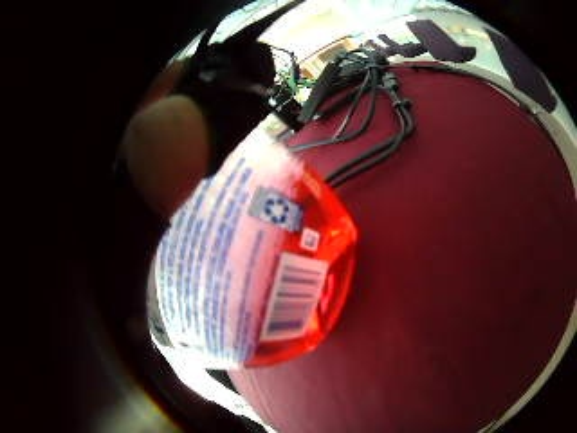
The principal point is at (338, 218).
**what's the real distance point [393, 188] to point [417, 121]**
6.2 centimeters

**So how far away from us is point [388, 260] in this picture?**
6.0 centimeters

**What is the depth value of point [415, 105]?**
9.1 centimeters

